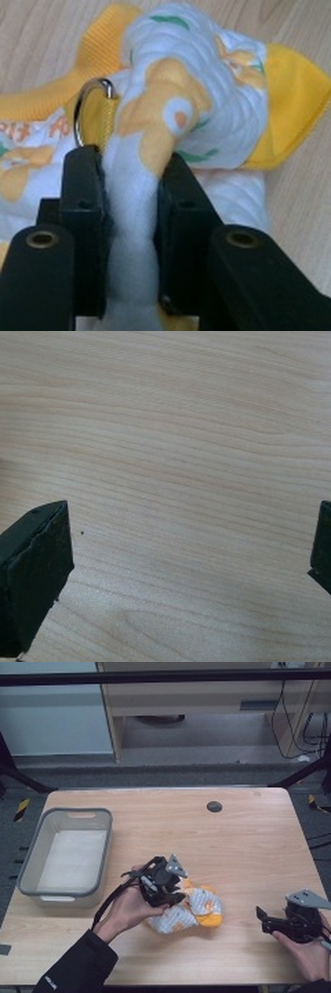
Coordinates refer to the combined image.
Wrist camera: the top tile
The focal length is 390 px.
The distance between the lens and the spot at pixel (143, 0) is 224 mm.
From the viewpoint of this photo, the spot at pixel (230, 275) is 67 mm away.
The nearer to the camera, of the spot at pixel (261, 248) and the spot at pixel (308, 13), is the spot at pixel (261, 248).
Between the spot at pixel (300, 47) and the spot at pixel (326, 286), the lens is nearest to the spot at pixel (326, 286).
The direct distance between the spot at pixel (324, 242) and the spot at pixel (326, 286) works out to 20 mm.
